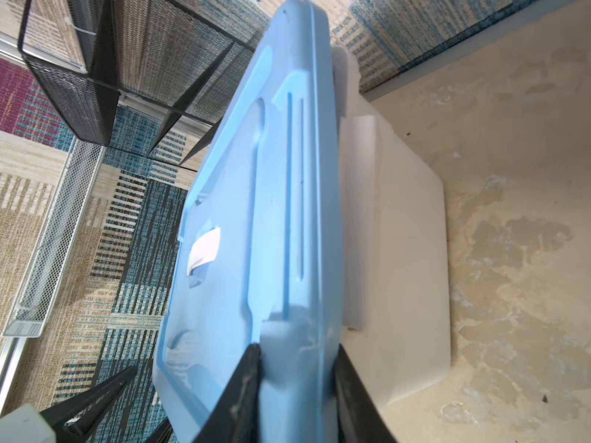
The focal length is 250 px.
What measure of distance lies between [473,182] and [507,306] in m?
0.10

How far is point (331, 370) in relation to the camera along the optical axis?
7.2 cm

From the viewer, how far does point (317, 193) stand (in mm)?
86

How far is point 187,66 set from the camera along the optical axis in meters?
0.47

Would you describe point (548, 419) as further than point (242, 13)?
No

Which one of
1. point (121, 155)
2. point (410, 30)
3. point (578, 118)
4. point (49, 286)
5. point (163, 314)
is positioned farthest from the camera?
point (163, 314)

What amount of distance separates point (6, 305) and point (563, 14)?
929 mm

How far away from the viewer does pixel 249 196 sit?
15.2cm

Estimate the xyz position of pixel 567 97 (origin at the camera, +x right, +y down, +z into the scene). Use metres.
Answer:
(0.213, -0.091, 0.195)

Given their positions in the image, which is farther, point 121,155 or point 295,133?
point 121,155

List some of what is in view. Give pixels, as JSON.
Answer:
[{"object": "white box", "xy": [397, 230]}]

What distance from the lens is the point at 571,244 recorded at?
0.17 m

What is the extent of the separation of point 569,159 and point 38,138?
2.769 ft

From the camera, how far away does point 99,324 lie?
59.4 centimetres

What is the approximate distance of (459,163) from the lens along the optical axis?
9.87 inches

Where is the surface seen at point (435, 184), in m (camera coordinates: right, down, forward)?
(0.134, -0.034, 0.239)

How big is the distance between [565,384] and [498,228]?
10.5 cm

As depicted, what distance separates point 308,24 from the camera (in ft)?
0.37
